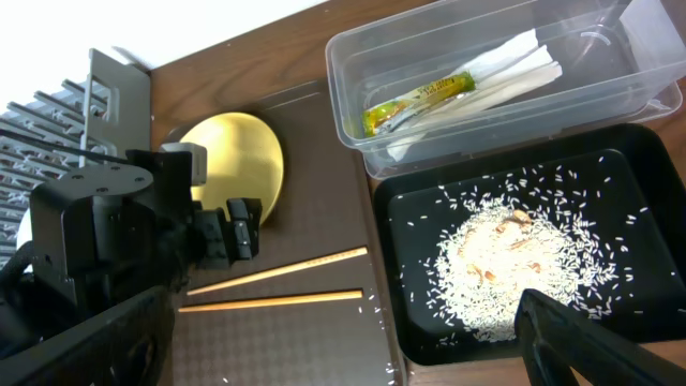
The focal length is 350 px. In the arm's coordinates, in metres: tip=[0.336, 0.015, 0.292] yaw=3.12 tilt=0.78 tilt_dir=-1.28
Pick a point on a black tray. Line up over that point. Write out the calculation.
Black tray: at (644, 186)
Spot straight below the gripper: (423, 305)
Gap right in the image ~ 0.219 m
Gap up in the image ~ 0.111 m
Image right, in the arm's axes = (cos(yaw), sin(yaw)) = (cos(3.12), sin(3.12)) = (-1.000, 0.022)
Image up, in the arm's axes = (-sin(yaw), cos(yaw)) = (-0.022, -1.000)
Move = gap right * image right + gap up * image up = 0.219 * (-1.000, 0.022) + 0.111 * (-0.022, -1.000) = (-0.221, -0.106) m
New position = tip + move = (0.336, 0.015) + (-0.221, -0.106) = (0.115, -0.091) m
Length of the move = sqrt((-0.221)**2 + (-0.106)**2) = 0.245 m
Lined up already (within 0.02 m)? 0.245 >= 0.02, so no
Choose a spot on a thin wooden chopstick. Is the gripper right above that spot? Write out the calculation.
Thin wooden chopstick: at (356, 252)
Spot straight below the gripper: (423, 305)
Gap right in the image ~ -0.070 m
Gap up in the image ~ 0.056 m
Image right, in the arm's axes = (cos(yaw), sin(yaw)) = (cos(3.12), sin(3.12)) = (-1.000, 0.022)
Image up, in the arm's axes = (-sin(yaw), cos(yaw)) = (-0.022, -1.000)
Move = gap right * image right + gap up * image up = -0.070 * (-1.000, 0.022) + 0.056 * (-0.022, -1.000) = (0.069, -0.058) m
New position = tip + move = (0.336, 0.015) + (0.069, -0.058) = (0.405, -0.043) m
Length of the move = sqrt(0.069**2 + (-0.058)**2) = 0.090 m
Lined up (within 0.02 m)? 0.090 >= 0.02, so no
